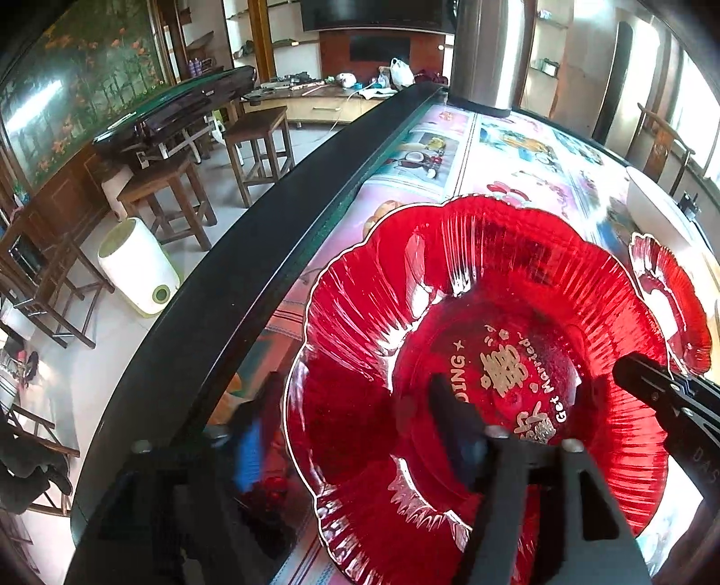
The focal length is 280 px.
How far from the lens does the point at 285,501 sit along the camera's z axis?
9.8 cm

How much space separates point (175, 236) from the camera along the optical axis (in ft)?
3.838

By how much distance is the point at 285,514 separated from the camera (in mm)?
95

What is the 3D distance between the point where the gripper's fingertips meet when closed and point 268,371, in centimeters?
4.6

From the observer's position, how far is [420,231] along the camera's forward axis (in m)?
0.134

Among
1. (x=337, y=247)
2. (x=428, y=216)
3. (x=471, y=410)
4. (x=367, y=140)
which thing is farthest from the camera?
(x=367, y=140)

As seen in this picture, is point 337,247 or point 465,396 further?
point 337,247

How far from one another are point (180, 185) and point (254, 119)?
53.8 centimetres

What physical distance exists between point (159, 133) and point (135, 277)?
2.322 feet

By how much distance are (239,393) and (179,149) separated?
5.949 feet

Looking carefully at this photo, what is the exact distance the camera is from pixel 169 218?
4.144 feet

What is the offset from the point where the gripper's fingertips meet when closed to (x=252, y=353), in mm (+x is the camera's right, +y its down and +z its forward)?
(-56, -9, 10)

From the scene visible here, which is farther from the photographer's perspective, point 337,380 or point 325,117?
point 325,117

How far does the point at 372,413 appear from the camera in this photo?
0.116 m

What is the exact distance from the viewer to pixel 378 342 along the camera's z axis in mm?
126

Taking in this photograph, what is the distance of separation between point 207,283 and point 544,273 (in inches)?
8.73

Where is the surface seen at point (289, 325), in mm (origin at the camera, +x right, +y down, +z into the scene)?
(-38, 11, 150)

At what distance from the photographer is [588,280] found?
0.131 m

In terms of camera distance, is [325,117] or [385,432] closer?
[385,432]

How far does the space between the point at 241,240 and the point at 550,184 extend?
32.1 centimetres

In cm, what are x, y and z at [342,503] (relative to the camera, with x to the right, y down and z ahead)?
(-0.6, 8.0, 9.2)

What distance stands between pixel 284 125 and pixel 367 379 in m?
1.579

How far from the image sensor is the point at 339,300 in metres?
0.110

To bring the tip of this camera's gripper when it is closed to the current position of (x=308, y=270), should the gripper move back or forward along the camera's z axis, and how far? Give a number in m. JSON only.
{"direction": "forward", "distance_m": 0.041}

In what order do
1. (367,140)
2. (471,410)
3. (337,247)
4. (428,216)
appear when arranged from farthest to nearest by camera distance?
(367,140) > (337,247) > (428,216) > (471,410)

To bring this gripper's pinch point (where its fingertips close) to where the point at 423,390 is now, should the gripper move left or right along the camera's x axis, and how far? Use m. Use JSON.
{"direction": "right", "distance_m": 0.031}

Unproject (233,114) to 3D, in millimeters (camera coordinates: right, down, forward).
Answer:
(-1060, -1627, 1786)
